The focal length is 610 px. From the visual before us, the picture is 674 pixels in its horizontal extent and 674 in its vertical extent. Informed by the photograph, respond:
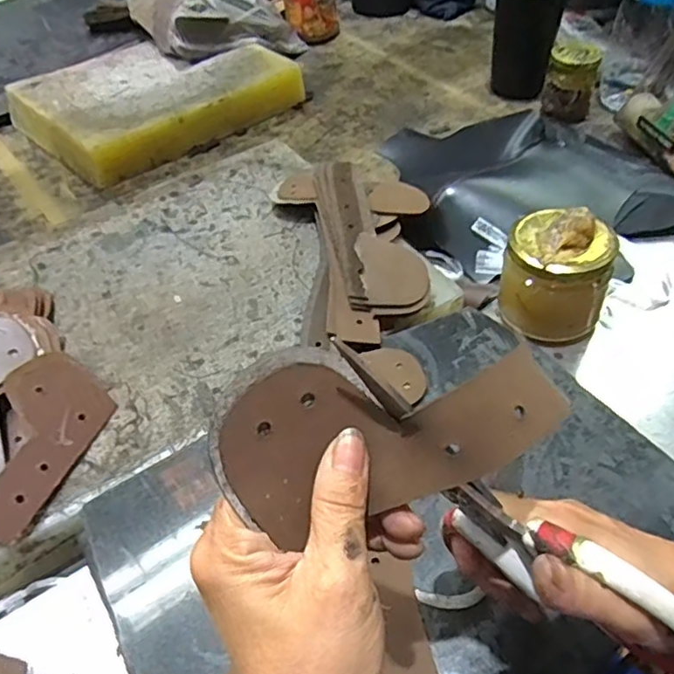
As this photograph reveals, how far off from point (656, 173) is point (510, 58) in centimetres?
25.6

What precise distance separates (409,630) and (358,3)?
100.4cm

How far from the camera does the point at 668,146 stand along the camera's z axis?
63.6 cm

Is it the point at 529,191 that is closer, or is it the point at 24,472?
the point at 24,472

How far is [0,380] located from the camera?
41.7 centimetres

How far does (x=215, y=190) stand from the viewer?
24.35 inches

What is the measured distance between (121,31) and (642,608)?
98.9cm

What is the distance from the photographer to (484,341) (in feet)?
1.481

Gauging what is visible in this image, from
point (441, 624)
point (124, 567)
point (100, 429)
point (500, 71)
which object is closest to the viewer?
point (441, 624)

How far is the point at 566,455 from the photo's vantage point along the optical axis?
1.266 feet

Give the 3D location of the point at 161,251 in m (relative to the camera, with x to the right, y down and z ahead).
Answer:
(-0.154, -0.075, 0.563)

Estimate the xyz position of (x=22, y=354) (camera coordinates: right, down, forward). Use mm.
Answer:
(-213, 13, 434)

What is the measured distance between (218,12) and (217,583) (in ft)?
2.587

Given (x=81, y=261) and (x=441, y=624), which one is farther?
(x=81, y=261)

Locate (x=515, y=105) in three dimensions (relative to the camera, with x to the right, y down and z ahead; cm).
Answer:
(23.2, -29.8, 79.2)

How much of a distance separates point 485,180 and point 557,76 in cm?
23.5

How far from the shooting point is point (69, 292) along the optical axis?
1.759 ft

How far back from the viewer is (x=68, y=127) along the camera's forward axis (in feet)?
2.359

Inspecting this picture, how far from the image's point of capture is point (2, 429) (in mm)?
406

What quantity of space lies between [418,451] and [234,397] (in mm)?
67

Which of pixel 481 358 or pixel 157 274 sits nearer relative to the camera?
pixel 481 358

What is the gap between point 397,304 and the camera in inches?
18.50

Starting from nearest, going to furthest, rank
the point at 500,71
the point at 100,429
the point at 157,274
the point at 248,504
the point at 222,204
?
the point at 248,504
the point at 100,429
the point at 157,274
the point at 222,204
the point at 500,71
